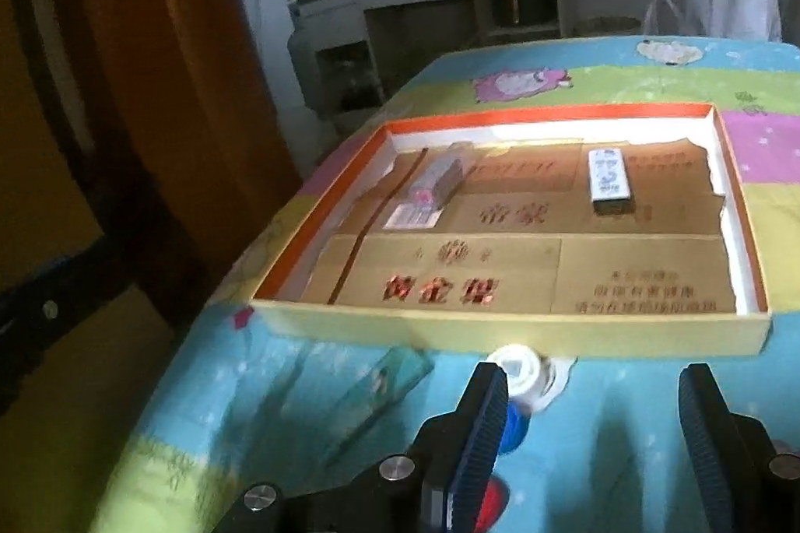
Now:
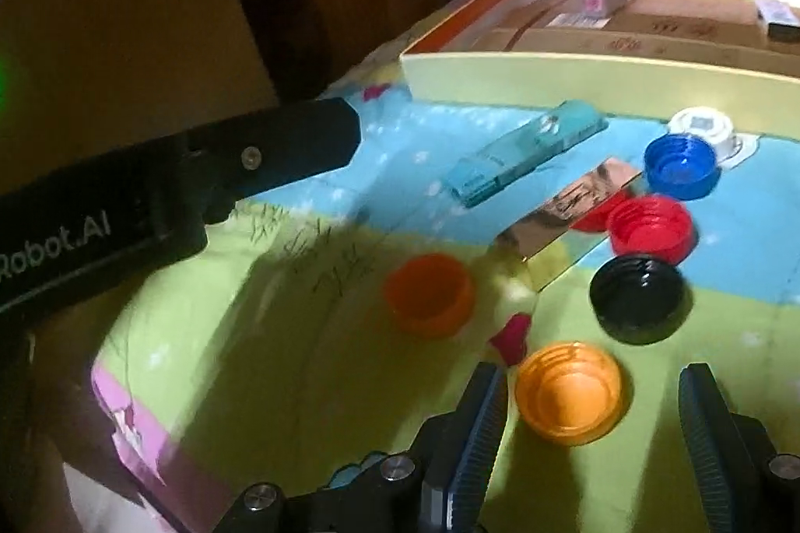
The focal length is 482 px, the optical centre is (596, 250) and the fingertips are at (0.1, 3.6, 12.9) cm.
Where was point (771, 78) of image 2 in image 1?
[574, 320]
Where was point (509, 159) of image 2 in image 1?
[350, 422]
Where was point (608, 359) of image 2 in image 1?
out of view
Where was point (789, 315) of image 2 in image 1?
out of view
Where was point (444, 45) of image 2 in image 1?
[286, 280]
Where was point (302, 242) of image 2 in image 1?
[209, 494]
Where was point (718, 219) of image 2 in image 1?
[527, 473]
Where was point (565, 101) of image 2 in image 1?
[393, 346]
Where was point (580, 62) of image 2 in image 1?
[395, 319]
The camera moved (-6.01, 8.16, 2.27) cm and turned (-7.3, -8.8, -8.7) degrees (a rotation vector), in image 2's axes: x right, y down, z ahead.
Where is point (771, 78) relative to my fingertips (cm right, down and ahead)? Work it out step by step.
Same point in image 1: (574, 320)
Lens distortion: too large to triangulate
Depth ~ 19.6 cm
Right of the camera ~ 7.9 cm
Down from the camera ~ -7.7 cm
Offset = (right, down, depth) - fingertips = (7.9, -7.7, 19.6) - (0.1, 3.6, 12.9) = (7.8, -11.3, 6.7) cm
If I closed now, would that point be between the fingertips? no
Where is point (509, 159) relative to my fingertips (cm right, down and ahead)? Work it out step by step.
Same point in image 1: (350, 422)
Lens distortion: too large to triangulate
Depth ~ 20.8 cm
Right of the camera ~ -3.9 cm
Down from the camera ~ -4.1 cm
Offset = (right, down, depth) - fingertips = (-3.9, -4.1, 20.8) - (0.1, 3.6, 12.9) = (-4.0, -7.7, 7.9) cm
If I closed now, would that point be between the fingertips? no
